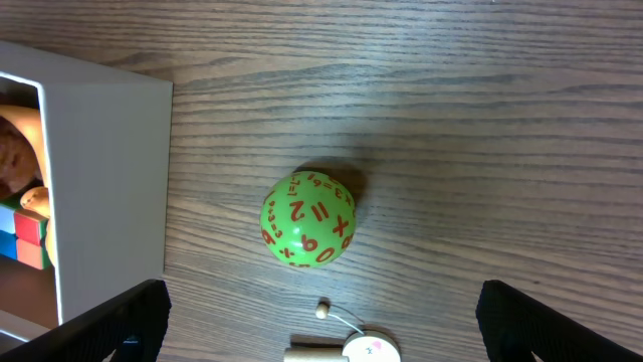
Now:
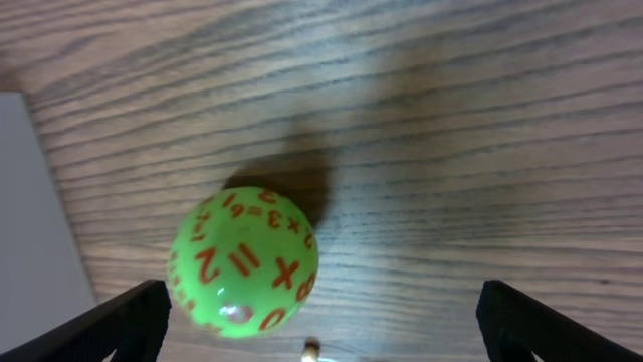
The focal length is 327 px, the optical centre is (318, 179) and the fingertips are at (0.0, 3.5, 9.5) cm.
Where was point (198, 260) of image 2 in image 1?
[291, 207]
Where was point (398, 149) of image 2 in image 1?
[417, 168]
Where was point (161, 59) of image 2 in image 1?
[277, 81]
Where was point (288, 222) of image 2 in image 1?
[345, 197]
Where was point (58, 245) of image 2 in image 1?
[158, 192]
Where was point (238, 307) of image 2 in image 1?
[310, 239]
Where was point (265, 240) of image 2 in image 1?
[332, 203]
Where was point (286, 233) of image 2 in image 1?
[344, 203]
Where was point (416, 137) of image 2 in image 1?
[430, 162]
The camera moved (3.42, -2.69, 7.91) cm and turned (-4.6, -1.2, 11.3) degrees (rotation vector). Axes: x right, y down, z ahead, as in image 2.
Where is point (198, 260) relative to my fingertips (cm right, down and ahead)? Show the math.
Match in image 1: (291, 207)
Lens distortion: small
With the camera's turn undone = (291, 207) rotated by (4.6, 1.2, -11.3) degrees = (301, 185)
Disparity in x = 301 - 198 = 103 px
Pixels from centre = 301 - 318 = -17 px
Depth = (focal length * move right - pixels from centre * move ahead) / disparity = (327 * 3.42 - (-17) * 7.91) / 103 = (1118.34 - (-134.47)) / 103 = 1252.81 / 103 = 12.2 cm
Right of the camera = (x - centre x) * depth / focal length = (198 - 318) * 12.2 / 327 = -4.5 cm
Down from the camera = (y - centre y) * depth / focal length = (260 - 179) * 12.2 / 327 = 3.0 cm
From the fingertips = (right, down, depth) - fingertips = (-4.5, 3.0, 12.2) - (0.0, 3.5, 9.5) = (-4.5, -0.5, 2.7) cm
Between the fingers? no
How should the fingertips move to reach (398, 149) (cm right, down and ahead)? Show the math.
Match in image 1: (417, 168)
Lens distortion: small
With the camera's turn undone = (417, 168) rotated by (4.6, 1.2, -11.3) degrees = (419, 121)
Disparity in y = 121 - 149 = -28 px
Pixels from centre = 121 - 179 = -58 px
Depth = (focal length * move down - pixels from centre * move ahead) / disparity = (327 * (-2.69) - (-58) * 7.91) / (-28) = (-879.63 - (-458.78)) / (-28) = -420.85 / (-28) = 15.0 cm
Right of the camera = (x - centre x) * depth / focal length = (398 - 318) * 15.0 / 327 = 3.7 cm
Down from the camera = (y - centre y) * depth / focal length = (149 - 179) * 15.0 / 327 = -1.4 cm
From the fingertips = (right, down, depth) - fingertips = (3.7, -1.4, 15.0) - (0.0, 3.5, 9.5) = (3.7, -4.9, 5.5) cm
Between the fingers? no
